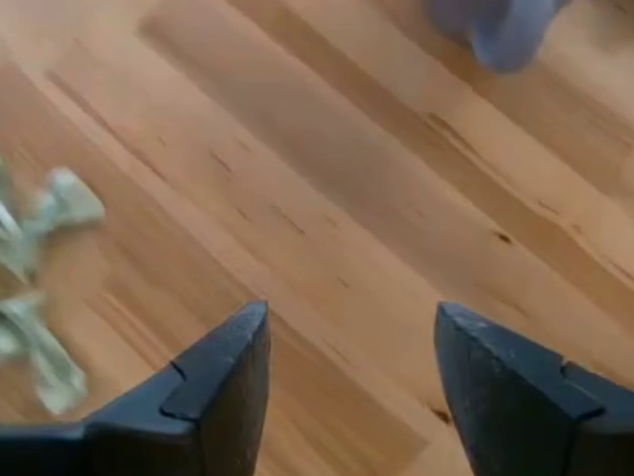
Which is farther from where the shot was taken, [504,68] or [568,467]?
[504,68]

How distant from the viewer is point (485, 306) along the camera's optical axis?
23.5 centimetres

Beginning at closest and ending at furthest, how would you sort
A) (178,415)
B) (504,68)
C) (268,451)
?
(178,415), (504,68), (268,451)

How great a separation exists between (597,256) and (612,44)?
10.6cm

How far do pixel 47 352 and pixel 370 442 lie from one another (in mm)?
163

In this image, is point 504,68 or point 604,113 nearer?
point 504,68

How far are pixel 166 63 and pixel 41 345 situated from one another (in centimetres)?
15.3

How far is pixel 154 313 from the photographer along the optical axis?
0.236 metres

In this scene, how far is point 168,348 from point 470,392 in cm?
18.0

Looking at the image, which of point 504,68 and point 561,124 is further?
point 561,124

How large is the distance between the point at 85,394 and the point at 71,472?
0.744 feet

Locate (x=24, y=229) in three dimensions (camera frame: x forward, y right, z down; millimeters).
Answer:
(231, -141, -4)

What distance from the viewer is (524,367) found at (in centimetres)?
7.3

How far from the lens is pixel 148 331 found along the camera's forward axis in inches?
9.27

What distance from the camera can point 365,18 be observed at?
0.245m

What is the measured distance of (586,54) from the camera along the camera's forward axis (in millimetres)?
240

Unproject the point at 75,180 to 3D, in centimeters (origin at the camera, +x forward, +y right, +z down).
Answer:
(23.1, -11.6, -2.8)

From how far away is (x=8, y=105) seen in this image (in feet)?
0.803

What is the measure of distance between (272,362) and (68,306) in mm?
105

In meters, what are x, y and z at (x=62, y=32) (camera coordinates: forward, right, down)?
(0.247, -0.132, -0.107)

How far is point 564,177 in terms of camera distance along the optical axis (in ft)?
0.780

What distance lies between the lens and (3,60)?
247 mm

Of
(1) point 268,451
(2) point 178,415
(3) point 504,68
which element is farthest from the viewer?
(1) point 268,451
